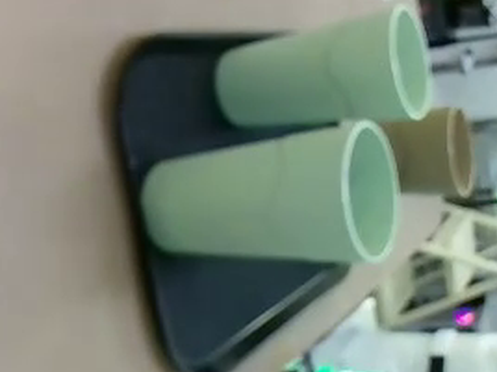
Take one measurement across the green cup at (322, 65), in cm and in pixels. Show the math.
True size ≈ 17.5 cm
Endpoints: (217, 70), (430, 61)
Size in the image = √((430 − 217)² + (70 − 61)²) = 213 px
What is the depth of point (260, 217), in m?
0.41
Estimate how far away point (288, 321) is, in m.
0.61
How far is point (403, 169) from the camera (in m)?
0.62
